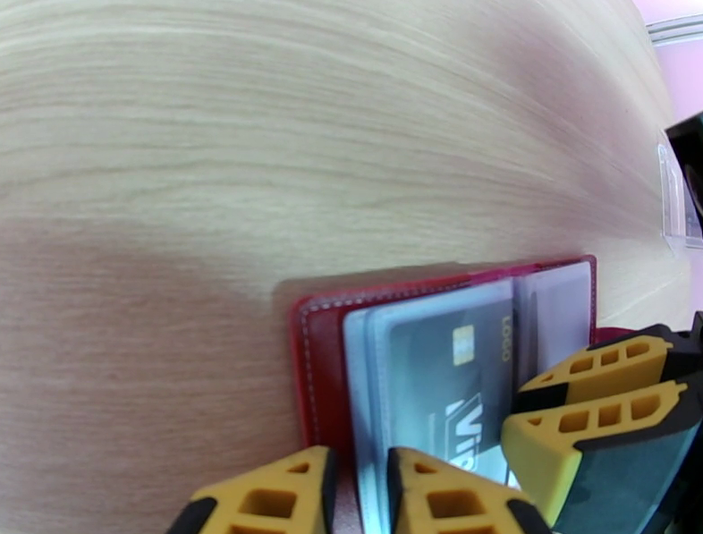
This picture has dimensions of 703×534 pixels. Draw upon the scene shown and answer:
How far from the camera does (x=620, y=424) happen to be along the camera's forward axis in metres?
0.07

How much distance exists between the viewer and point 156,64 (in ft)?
0.24

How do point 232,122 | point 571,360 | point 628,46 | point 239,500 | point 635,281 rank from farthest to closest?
point 628,46, point 635,281, point 571,360, point 232,122, point 239,500

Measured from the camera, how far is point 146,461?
7.2 cm

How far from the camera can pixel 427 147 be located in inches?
4.40

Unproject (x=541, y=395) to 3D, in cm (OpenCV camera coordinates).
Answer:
(6.8, 4.6, 11.7)

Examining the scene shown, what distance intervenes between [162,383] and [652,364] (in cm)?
14.7

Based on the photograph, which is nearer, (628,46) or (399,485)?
(399,485)

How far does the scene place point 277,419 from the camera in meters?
0.09

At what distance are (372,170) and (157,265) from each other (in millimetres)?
62

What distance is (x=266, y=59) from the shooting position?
0.282 ft

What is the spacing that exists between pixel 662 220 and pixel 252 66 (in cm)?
37.8

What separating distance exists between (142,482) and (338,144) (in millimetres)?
103

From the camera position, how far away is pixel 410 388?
97 millimetres

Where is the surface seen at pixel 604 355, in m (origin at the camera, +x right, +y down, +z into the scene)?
(0.095, 0.032, 0.113)

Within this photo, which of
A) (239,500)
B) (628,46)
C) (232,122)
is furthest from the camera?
(628,46)

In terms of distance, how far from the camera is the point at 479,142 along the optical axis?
0.12m

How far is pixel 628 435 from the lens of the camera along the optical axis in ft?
0.23

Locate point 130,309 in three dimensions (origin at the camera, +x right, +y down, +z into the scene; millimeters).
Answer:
(-49, 9, 72)

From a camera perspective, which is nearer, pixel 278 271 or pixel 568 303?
pixel 278 271

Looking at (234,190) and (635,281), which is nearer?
(234,190)

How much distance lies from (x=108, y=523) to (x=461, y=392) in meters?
0.11

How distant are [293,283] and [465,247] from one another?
5.9 centimetres
